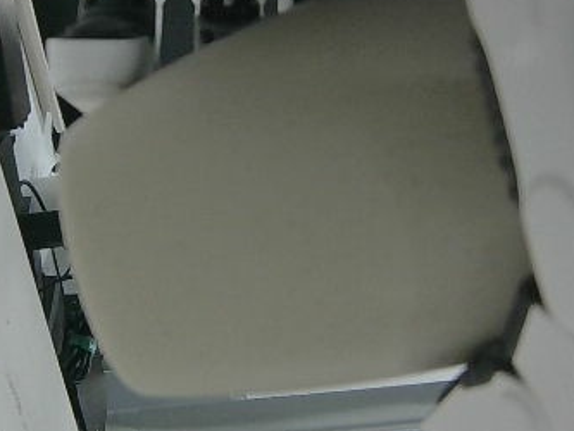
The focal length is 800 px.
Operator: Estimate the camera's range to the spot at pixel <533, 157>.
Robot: 0.084 meters.
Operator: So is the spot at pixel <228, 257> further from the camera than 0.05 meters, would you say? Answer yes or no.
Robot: Yes.
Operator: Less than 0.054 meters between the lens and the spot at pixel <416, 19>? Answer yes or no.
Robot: No.
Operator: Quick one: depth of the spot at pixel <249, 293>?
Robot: 0.116 meters.
